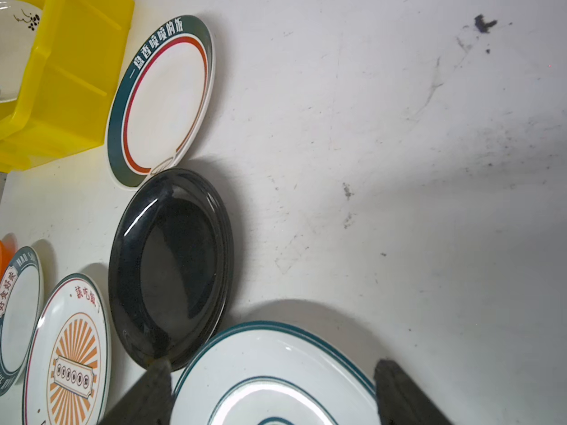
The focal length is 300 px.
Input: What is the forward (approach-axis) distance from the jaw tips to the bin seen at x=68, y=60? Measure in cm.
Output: The bin seen at x=68, y=60 lies ahead of the gripper tips, along the gripper axis, by 33.3 cm.
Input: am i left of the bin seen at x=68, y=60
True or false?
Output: false
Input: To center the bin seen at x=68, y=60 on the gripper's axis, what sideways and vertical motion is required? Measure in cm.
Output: To line the gripper up with the bin seen at x=68, y=60 in its own frame, it should move 23.6 cm to the left and 6.6 cm up.
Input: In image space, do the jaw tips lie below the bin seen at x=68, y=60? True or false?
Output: True.
